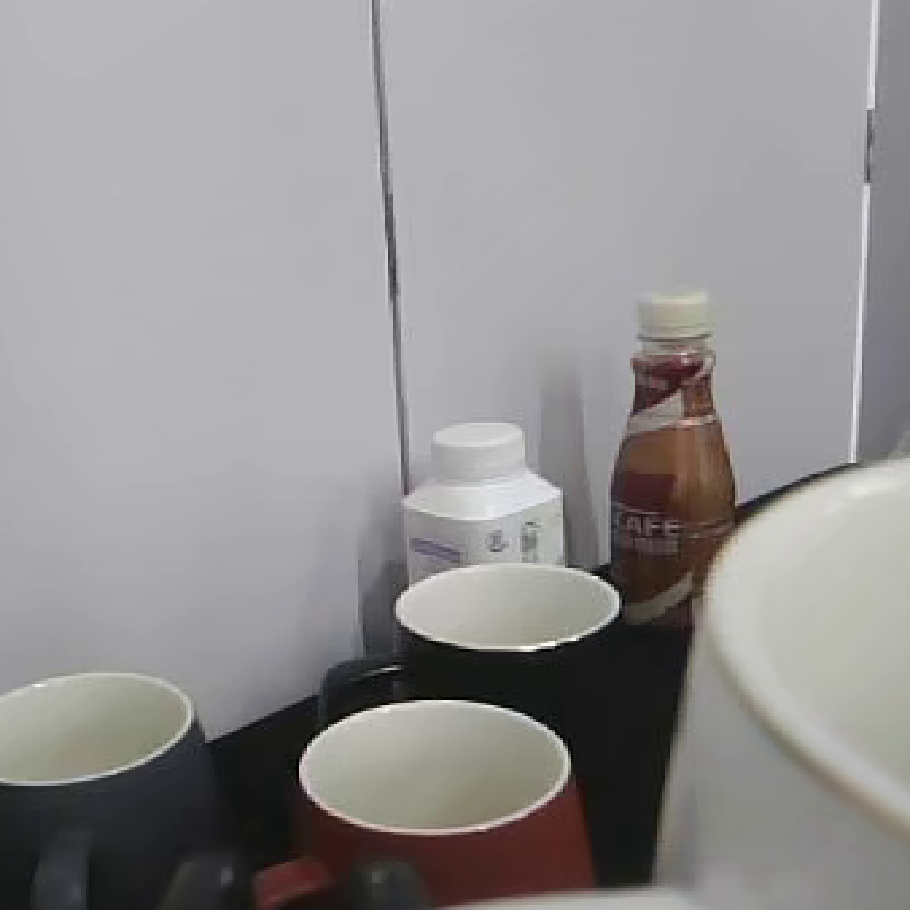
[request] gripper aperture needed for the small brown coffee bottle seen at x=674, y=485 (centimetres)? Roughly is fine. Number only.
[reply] 5
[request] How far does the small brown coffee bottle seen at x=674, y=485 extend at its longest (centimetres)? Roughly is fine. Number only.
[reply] 16
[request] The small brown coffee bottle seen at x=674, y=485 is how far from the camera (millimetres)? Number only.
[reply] 631
